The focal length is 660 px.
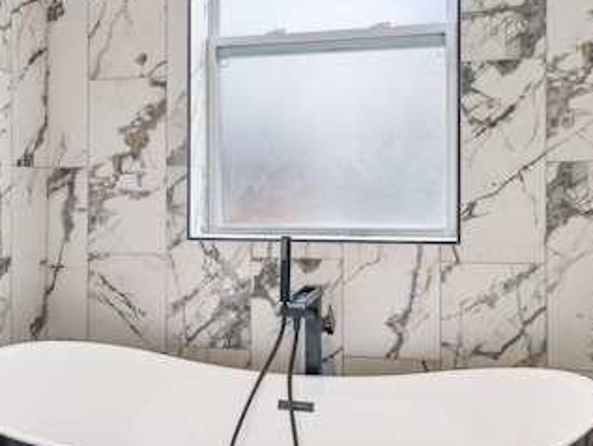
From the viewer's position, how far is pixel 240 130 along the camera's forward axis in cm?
247

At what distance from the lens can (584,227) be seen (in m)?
2.02

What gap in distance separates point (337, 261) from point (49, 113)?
1212mm

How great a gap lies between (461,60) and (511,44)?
158 millimetres

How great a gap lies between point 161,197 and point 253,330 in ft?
1.86

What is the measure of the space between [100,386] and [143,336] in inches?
12.6

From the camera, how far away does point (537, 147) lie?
2033 mm

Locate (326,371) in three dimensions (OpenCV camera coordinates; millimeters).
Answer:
(98, 487, 2201)

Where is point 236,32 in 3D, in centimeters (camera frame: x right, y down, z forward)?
(-23, -72, 248)

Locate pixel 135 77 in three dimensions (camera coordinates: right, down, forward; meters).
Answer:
(-0.58, -0.52, 2.36)

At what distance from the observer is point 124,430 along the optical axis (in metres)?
2.05

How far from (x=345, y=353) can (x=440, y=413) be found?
392 millimetres

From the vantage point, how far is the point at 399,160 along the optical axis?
7.60 ft

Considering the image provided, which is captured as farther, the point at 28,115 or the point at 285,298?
the point at 28,115

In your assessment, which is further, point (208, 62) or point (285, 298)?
point (208, 62)

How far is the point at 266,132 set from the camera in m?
2.44

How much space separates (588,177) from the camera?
6.60 ft

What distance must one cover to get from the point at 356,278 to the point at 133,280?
81 centimetres

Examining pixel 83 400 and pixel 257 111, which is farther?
pixel 257 111

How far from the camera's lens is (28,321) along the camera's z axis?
94.6 inches

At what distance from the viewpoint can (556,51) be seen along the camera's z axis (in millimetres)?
2007
